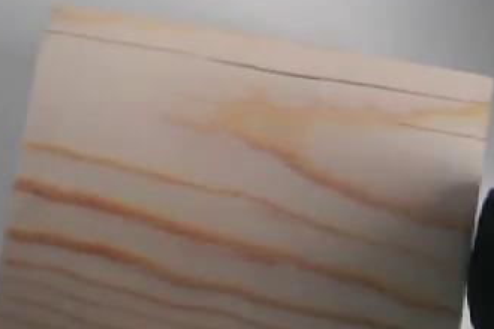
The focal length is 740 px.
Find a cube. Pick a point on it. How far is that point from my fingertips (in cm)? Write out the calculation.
Where the fingertips would meet: at (179, 278), depth ≈ 12.0 cm
Cube: at (246, 237), depth ≈ 11.3 cm
Forward = object depth − fingertip depth = 11.3 − 12.0 = -0.7 cm
Right of the fingertips ≈ 1.0 cm
Down from the fingertips ≈ -0.8 cm
Distance = √(forward² + right² + down²) = √((-0.7)² + 1.0² + (-0.8)²) = 1.5 cm
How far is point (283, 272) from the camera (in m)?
0.11
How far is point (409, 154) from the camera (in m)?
0.11
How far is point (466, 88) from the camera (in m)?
0.11
